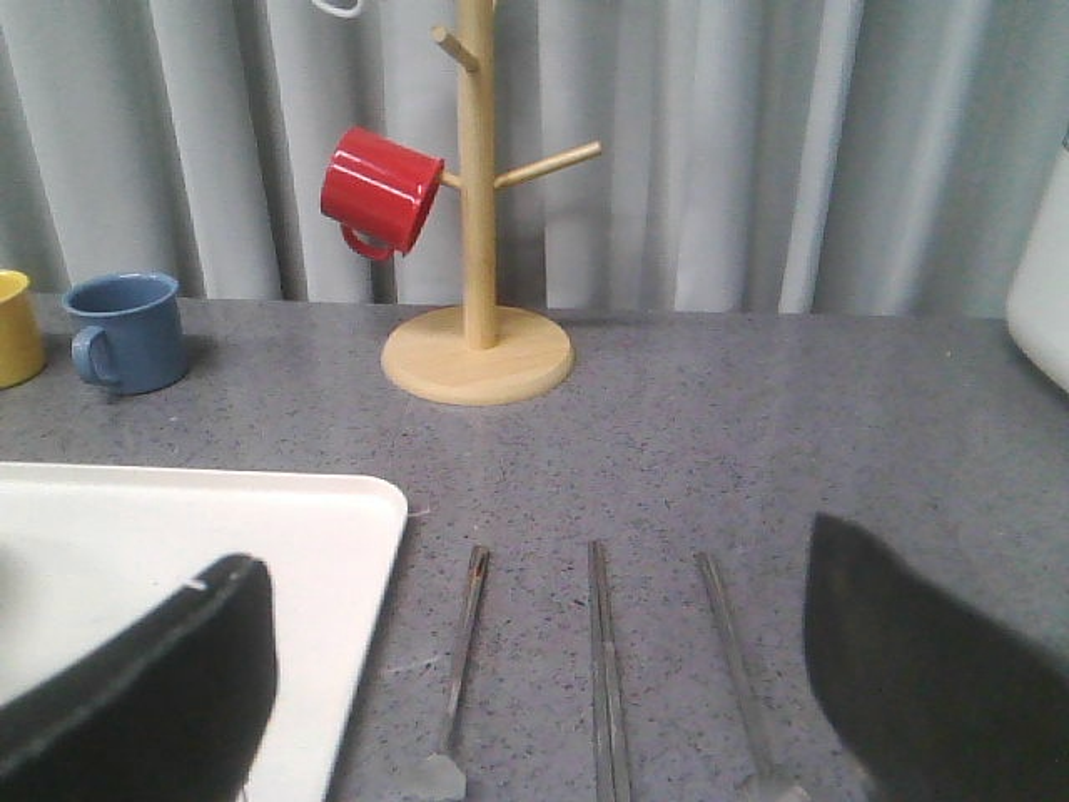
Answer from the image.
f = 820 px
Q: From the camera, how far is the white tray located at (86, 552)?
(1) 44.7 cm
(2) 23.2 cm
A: 1
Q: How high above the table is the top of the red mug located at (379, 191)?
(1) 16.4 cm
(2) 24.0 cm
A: 1
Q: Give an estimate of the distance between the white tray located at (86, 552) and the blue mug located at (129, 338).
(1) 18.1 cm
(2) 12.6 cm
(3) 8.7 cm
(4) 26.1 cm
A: 1
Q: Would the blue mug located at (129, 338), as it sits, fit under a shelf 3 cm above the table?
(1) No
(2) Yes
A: 1
